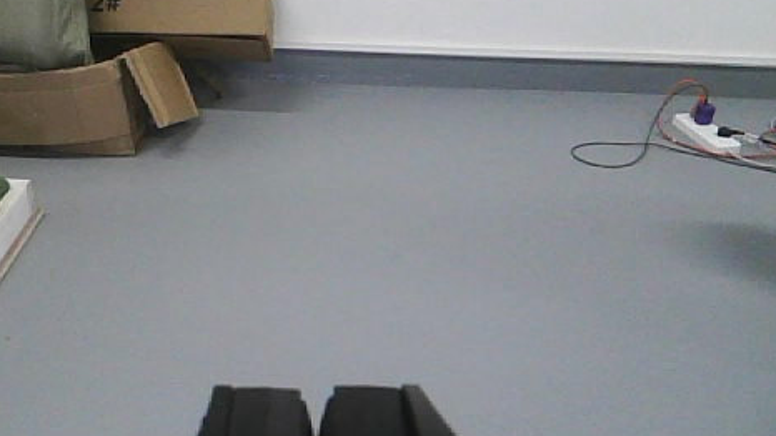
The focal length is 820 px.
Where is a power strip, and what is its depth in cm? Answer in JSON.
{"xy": [703, 137], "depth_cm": 226.8}
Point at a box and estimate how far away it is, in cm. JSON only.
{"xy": [210, 12], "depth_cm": 222.8}
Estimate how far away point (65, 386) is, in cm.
142.2
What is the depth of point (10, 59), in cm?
198.5
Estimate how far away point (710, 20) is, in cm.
244.7
